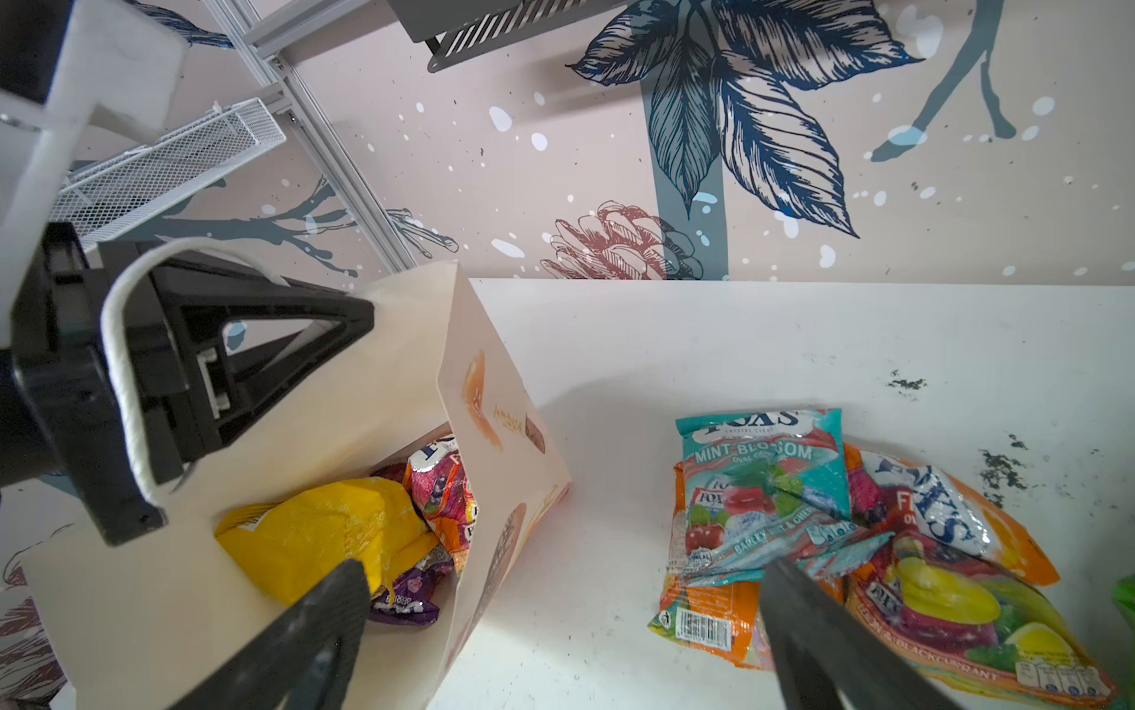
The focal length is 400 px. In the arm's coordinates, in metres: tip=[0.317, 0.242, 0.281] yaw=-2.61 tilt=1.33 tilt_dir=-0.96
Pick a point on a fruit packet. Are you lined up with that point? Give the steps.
Fruit packet: at (762, 474)
Spot straight below the gripper: below the picture
Error right in the picture ~ 0.092 m
Error up in the picture ~ 0.125 m
Picture right, in the arm's axes = (cos(yaw), sin(yaw)) = (cos(-2.61), sin(-2.61)) = (-0.862, -0.507)
Picture up, in the arm's axes = (-sin(yaw), cos(yaw)) = (0.507, -0.862)
Move = error right * picture right + error up * picture up = 0.092 * (-0.862, -0.507) + 0.125 * (0.507, -0.862) = (-0.016, -0.154) m
Goal = tip + move = (0.317, 0.242) + (-0.016, -0.154) = (0.301, 0.088) m
Length of the move = sqrt((-0.016)**2 + (-0.154)**2) = 0.155 m
Lined up (within 0.02 m)? 0.155 >= 0.02, so no
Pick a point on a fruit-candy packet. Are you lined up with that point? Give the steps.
Fruit-candy packet: at (955, 615)
Spot straight below the gripper: below the picture
Error right in the picture ~ 0.161 m
Error up in the picture ~ 0.034 m
Picture right, in the arm's axes = (cos(yaw), sin(yaw)) = (cos(-2.61), sin(-2.61)) = (-0.862, -0.507)
Picture up, in the arm's axes = (-sin(yaw), cos(yaw)) = (0.507, -0.862)
Move = error right * picture right + error up * picture up = 0.161 * (-0.862, -0.507) + 0.034 * (0.507, -0.862) = (-0.122, -0.111) m
Goal = tip + move = (0.317, 0.242) + (-0.122, -0.111) = (0.195, 0.131) m
Length of the move = sqrt((-0.122)**2 + (-0.111)**2) = 0.165 m
Lined up (within 0.02 m)? 0.165 >= 0.02, so no
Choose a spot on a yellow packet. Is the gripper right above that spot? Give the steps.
Yellow packet: at (285, 541)
Spot straight below the gripper: below the picture
Error right in the picture ~ -0.227 m
Error up in the picture ~ 0.085 m
Picture right, in the arm's axes = (cos(yaw), sin(yaw)) = (cos(-2.61), sin(-2.61)) = (-0.862, -0.507)
Picture up, in the arm's axes = (-sin(yaw), cos(yaw)) = (0.507, -0.862)
Move = error right * picture right + error up * picture up = -0.227 * (-0.862, -0.507) + 0.085 * (0.507, -0.862) = (0.239, 0.042) m
Goal = tip + move = (0.317, 0.242) + (0.239, 0.042) = (0.556, 0.284) m
Length of the move = sqrt(0.239**2 + 0.042**2) = 0.243 m
Lined up (within 0.02 m)? 0.243 >= 0.02, so no
